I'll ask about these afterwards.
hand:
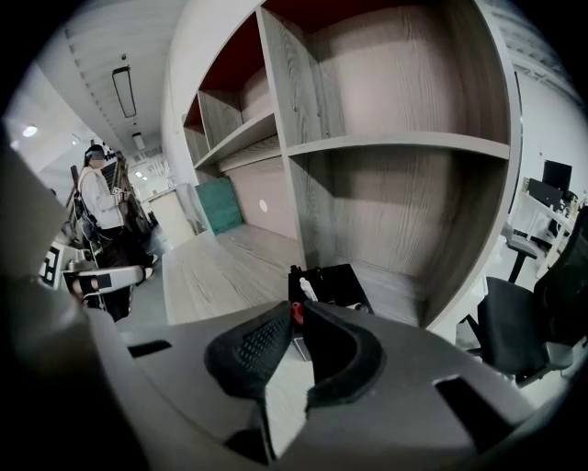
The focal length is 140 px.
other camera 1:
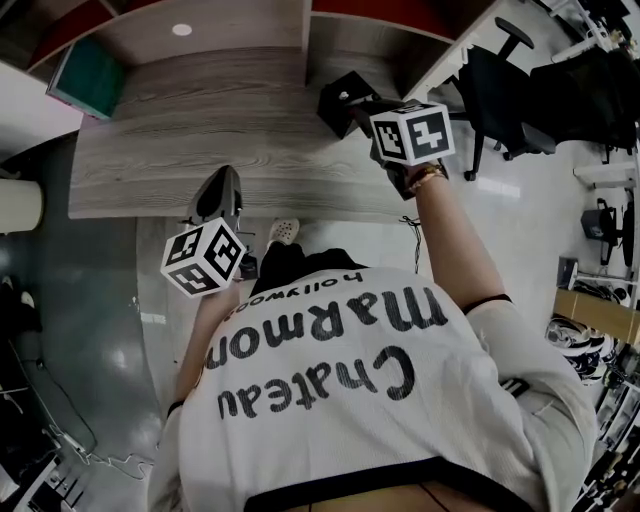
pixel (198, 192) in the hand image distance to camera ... 0.527 metres
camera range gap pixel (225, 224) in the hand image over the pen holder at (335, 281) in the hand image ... 0.480 metres
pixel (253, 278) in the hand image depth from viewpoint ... 0.357 metres
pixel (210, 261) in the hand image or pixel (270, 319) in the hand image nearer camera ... Pixel (270, 319) in the hand image
